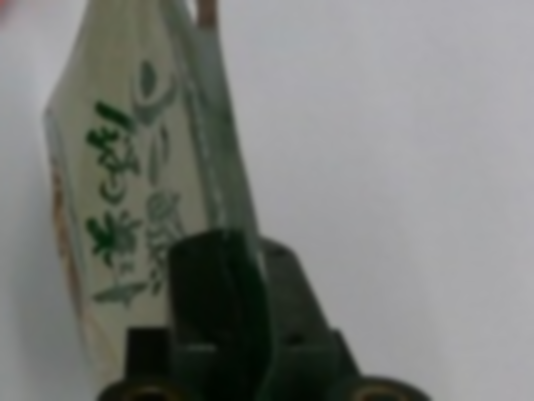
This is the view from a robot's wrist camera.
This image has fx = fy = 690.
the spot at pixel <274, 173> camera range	30 centimetres
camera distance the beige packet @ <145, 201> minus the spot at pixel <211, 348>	5 centimetres
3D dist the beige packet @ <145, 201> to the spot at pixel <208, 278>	4 centimetres
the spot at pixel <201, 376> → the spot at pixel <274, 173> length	23 centimetres
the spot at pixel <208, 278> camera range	9 centimetres
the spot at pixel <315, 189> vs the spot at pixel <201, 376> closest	the spot at pixel <201, 376>
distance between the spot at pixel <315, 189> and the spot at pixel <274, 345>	23 centimetres
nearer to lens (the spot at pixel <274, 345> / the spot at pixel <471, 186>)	the spot at pixel <274, 345>
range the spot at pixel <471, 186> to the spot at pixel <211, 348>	28 centimetres
